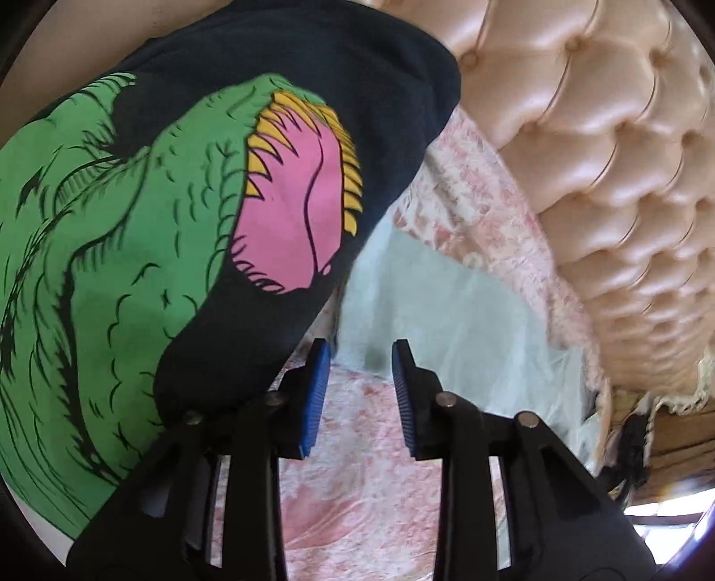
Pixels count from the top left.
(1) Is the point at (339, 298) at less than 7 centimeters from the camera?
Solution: no
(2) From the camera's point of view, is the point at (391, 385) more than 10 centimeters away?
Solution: yes
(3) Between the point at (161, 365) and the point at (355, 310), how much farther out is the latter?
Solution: 8.7 centimeters
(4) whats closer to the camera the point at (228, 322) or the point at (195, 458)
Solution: the point at (195, 458)
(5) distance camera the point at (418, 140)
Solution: 16.5 centimeters
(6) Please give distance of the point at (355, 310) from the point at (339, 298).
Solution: 1.1 centimeters
